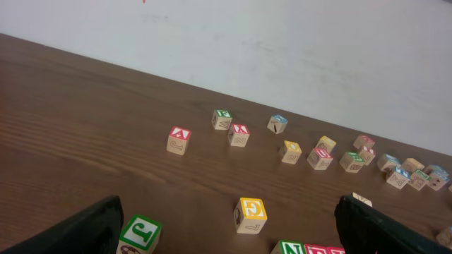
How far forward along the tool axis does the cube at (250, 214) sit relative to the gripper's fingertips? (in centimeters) Something like 12.8 centimeters.
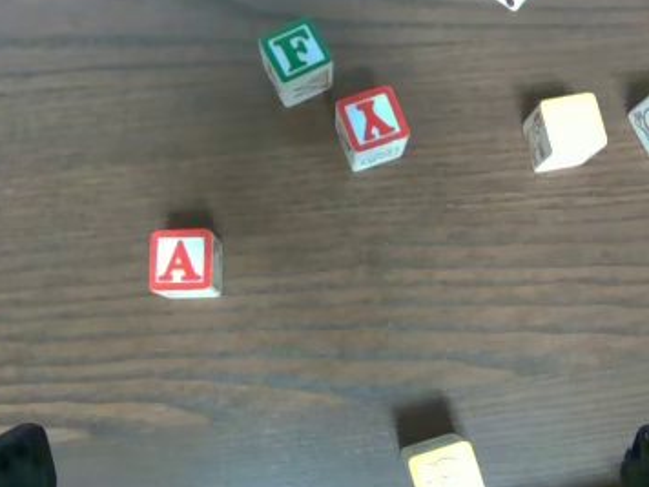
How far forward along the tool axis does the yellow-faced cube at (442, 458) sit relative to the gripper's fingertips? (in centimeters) Something like 13.2 centimeters.
